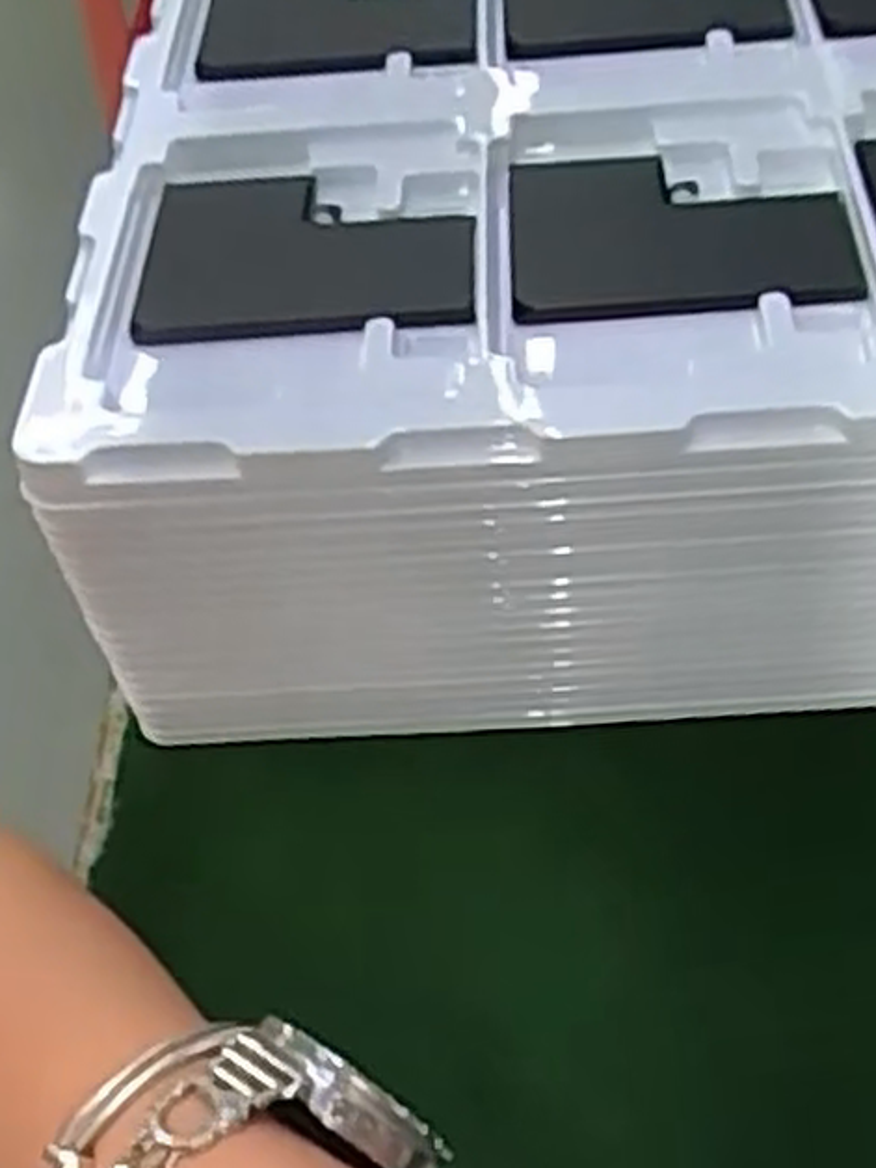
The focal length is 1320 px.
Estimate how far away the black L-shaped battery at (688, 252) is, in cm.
35.7
